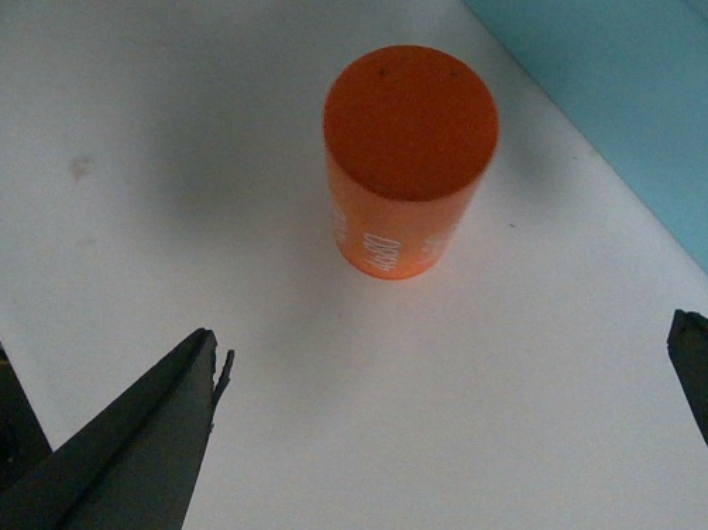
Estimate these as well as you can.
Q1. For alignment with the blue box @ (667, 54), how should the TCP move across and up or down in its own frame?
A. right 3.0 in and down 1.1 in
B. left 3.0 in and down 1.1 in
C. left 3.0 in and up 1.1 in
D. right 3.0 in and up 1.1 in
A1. D.

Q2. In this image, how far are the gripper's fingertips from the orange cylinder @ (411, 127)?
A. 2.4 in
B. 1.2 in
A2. A.

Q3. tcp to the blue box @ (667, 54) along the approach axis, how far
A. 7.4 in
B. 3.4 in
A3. B.

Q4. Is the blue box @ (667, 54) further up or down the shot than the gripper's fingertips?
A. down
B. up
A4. B.

